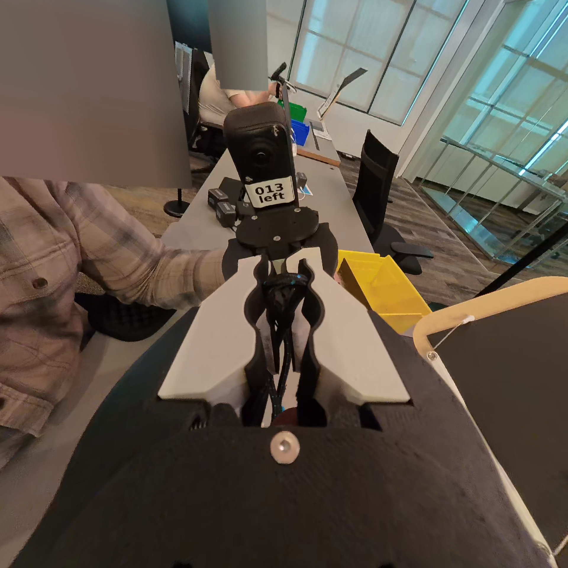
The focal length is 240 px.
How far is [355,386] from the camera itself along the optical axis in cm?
6.6

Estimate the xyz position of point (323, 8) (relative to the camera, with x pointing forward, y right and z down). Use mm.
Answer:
(3548, 592, -4107)

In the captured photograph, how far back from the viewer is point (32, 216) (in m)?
0.257

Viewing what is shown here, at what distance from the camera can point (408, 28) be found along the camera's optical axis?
367.4 centimetres

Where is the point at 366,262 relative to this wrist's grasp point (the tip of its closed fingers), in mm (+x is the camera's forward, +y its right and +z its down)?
(525, 234, -45)

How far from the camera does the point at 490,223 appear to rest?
4.139 meters

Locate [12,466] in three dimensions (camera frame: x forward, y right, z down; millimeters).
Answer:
(281, -320, 215)

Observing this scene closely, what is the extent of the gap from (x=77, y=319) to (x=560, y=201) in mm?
3878

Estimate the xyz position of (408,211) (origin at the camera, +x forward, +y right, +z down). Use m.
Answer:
(3.570, 1.859, -1.088)

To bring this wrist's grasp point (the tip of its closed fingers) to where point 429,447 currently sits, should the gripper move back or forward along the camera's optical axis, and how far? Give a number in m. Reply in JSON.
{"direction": "back", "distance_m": 0.099}

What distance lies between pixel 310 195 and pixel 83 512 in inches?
51.83

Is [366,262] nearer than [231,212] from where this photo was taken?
Yes

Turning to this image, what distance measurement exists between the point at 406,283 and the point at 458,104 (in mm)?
5267

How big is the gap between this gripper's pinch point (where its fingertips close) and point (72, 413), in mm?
393

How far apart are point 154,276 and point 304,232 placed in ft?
0.976

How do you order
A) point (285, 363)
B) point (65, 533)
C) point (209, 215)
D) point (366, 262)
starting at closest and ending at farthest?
point (65, 533) < point (285, 363) < point (366, 262) < point (209, 215)

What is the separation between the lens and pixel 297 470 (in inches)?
1.83

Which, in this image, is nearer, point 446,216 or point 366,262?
point 366,262

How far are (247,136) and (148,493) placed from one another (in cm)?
17.7

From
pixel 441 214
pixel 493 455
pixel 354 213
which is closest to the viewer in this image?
pixel 493 455

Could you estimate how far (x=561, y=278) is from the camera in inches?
13.39

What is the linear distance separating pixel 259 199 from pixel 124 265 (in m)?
0.265

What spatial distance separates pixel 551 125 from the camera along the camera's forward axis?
4.303 m

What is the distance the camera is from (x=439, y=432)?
0.184ft

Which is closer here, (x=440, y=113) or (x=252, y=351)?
(x=252, y=351)

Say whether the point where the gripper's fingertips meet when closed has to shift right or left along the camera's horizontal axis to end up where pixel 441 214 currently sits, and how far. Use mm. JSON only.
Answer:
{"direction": "right", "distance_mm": 2567}

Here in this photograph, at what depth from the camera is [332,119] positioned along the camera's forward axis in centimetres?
443.9
